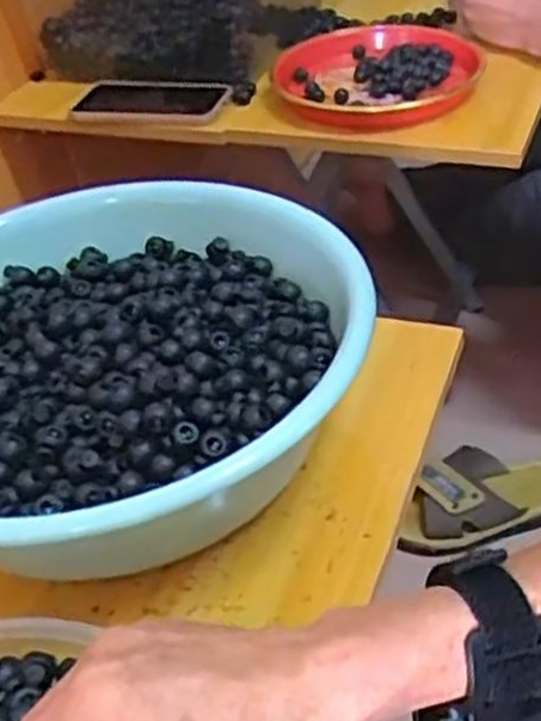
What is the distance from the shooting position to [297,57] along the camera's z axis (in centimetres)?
93.8

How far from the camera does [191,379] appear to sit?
460 mm

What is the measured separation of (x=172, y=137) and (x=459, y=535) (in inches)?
21.99

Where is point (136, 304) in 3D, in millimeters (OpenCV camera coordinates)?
(-78, -33, 516)

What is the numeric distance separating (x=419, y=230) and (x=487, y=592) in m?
1.021

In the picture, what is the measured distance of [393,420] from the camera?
54.2 centimetres

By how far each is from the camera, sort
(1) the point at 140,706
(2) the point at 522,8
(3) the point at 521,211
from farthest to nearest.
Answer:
(3) the point at 521,211 → (2) the point at 522,8 → (1) the point at 140,706

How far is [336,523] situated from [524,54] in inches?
25.12

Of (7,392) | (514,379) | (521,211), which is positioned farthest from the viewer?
(514,379)

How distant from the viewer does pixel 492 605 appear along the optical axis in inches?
11.97

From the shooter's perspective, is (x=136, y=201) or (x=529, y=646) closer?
(x=529, y=646)

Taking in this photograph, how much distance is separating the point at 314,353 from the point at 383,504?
0.093 m

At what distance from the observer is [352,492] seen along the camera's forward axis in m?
0.491

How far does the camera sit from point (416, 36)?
924mm

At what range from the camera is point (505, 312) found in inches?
50.25

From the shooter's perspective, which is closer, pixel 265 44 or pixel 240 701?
pixel 240 701

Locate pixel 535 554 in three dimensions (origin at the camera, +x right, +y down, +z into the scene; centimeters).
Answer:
(10.2, 7.5, 32.8)

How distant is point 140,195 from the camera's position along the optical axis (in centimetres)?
59.2

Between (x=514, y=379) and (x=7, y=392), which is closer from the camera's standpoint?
(x=7, y=392)

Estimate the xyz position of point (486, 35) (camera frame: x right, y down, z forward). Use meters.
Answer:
(0.234, -0.352, 0.913)

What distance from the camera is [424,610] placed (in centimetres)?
30.9

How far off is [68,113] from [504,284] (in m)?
0.674

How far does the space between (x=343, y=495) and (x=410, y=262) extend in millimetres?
880
